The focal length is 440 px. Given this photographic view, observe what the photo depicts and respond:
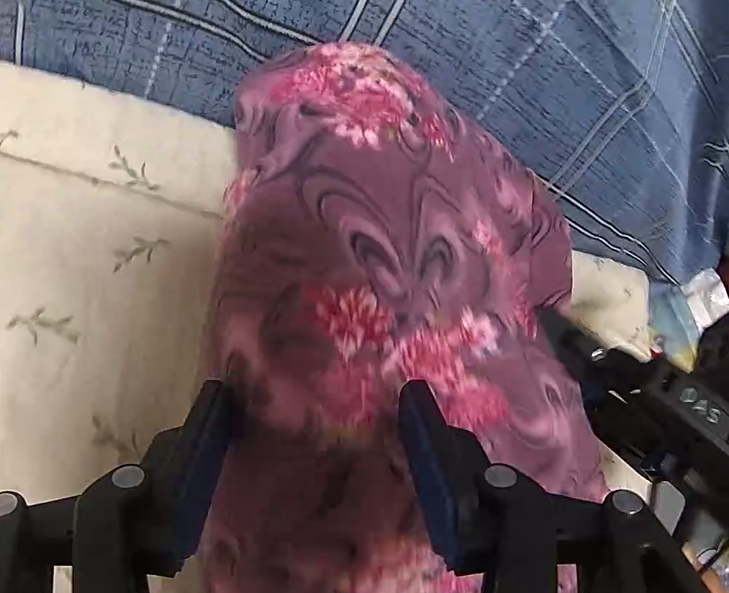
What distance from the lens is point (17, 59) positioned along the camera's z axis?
135 mm

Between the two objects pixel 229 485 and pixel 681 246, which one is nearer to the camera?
pixel 229 485

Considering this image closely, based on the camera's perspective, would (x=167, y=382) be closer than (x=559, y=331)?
Yes

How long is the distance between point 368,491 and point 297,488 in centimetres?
1.8

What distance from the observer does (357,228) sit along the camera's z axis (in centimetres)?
12.4

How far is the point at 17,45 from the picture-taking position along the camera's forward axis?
131mm

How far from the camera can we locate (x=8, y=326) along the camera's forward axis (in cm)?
12.0

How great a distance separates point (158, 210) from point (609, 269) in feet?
1.154

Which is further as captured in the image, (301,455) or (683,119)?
(683,119)

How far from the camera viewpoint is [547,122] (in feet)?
0.779

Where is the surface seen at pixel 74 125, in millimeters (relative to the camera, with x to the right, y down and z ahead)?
(-125, -74, 151)

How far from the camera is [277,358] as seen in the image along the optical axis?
0.361ft

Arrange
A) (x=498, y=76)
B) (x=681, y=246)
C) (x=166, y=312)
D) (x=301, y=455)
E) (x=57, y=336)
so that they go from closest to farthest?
(x=301, y=455), (x=57, y=336), (x=166, y=312), (x=498, y=76), (x=681, y=246)

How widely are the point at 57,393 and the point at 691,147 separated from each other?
433mm

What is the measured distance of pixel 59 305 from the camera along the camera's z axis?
0.437 ft

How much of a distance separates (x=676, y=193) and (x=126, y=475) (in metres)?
0.420

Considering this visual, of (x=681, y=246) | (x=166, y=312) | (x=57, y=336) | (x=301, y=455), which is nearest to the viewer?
(x=301, y=455)

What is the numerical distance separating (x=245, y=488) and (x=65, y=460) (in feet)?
0.250

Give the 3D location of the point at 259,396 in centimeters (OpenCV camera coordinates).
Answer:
(-2.6, 2.6, 10.8)

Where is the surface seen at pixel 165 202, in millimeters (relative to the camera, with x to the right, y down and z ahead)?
(-84, -39, 170)

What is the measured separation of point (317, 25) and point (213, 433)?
17.4cm

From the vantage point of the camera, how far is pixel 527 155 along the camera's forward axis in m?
0.255

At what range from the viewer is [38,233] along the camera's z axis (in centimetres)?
13.4
